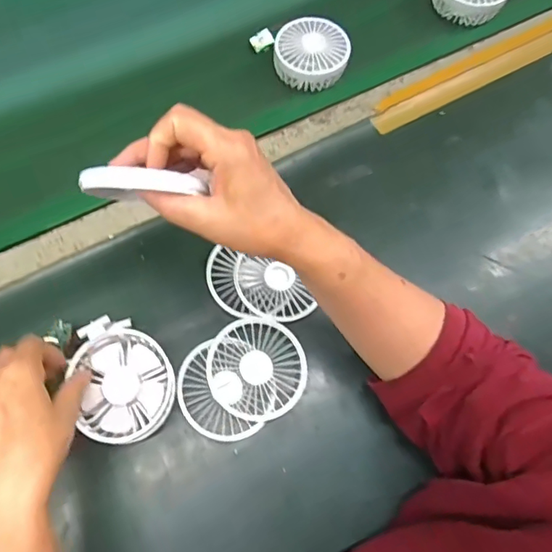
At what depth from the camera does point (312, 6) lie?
61.1 centimetres

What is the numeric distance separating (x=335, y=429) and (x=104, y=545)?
0.221m

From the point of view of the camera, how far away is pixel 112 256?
1.629 ft

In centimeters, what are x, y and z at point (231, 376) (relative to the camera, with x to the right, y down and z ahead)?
(-4.3, 9.1, 46.2)

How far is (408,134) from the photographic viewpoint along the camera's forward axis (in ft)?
1.852

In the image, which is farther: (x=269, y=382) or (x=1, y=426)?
(x=269, y=382)

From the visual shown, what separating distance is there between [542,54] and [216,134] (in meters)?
0.486

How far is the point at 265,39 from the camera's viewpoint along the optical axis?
584 millimetres

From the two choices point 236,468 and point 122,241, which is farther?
point 122,241

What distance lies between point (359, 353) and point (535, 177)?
31.0 cm

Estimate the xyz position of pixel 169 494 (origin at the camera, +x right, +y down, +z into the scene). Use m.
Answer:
(-0.095, 0.188, 0.441)

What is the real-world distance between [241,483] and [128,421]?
0.111 m

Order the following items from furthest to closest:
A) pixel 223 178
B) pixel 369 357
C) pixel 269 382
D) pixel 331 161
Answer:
pixel 331 161
pixel 269 382
pixel 369 357
pixel 223 178

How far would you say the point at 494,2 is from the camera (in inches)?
23.49

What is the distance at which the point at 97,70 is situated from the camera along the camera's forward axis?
26.14 inches

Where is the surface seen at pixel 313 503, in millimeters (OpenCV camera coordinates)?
(29, 188, 440)

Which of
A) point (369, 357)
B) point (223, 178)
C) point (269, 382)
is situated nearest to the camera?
point (223, 178)

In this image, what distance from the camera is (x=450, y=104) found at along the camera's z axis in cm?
57.4

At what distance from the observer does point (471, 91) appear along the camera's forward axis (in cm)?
57.0

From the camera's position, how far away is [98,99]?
2.218ft

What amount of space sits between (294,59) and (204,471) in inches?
17.43

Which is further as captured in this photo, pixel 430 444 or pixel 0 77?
pixel 0 77

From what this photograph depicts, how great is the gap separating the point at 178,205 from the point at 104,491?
11.13 inches
